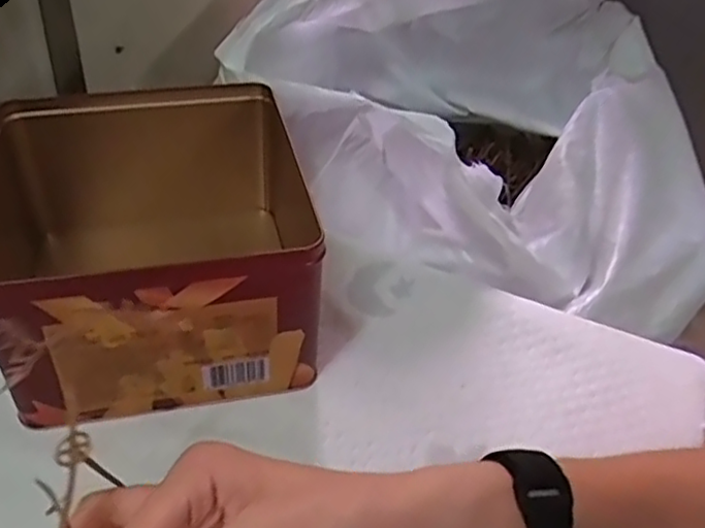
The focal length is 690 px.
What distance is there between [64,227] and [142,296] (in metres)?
0.21

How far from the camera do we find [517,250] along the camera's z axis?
0.55 meters

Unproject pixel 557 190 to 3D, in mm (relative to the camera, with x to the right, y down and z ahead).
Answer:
(206, -74, 704)

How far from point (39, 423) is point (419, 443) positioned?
0.23 metres

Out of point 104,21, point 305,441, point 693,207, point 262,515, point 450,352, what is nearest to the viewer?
point 262,515

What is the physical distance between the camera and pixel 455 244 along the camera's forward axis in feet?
1.86

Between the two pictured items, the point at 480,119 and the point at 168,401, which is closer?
the point at 168,401

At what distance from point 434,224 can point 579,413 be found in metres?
0.19

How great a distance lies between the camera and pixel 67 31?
47.9 cm

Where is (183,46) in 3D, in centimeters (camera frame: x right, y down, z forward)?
(-15.7, -20.1, 63.3)

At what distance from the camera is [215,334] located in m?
0.39

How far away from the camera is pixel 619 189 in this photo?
0.67 meters

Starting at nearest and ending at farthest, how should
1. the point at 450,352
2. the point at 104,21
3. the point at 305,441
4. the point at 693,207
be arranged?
the point at 305,441
the point at 450,352
the point at 104,21
the point at 693,207

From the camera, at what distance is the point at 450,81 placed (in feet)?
2.69

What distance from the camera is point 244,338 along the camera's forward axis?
1.293 feet

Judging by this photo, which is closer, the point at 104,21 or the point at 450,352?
the point at 450,352

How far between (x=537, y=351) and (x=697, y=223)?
28.7 centimetres

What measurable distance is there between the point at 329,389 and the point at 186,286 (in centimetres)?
13.2

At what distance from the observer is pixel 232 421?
0.41 m

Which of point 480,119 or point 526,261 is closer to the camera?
point 526,261

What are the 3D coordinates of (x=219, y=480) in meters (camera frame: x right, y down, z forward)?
(-0.052, 0.085, 0.268)

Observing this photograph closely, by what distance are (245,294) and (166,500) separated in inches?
5.29

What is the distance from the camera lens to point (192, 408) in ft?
1.35
